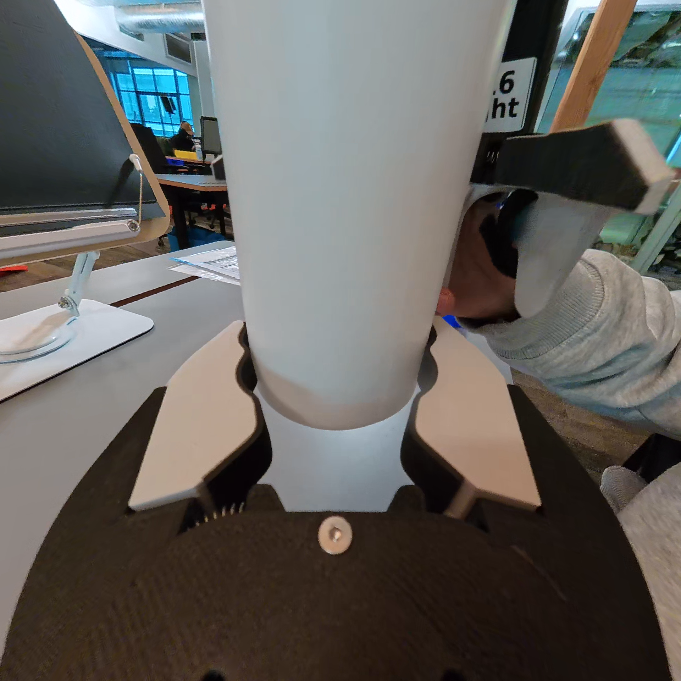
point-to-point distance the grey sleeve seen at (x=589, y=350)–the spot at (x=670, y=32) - 244 inches
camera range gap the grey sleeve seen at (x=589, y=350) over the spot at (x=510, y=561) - 7 inches
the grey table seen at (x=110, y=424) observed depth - 10 inches
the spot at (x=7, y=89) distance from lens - 10 inches
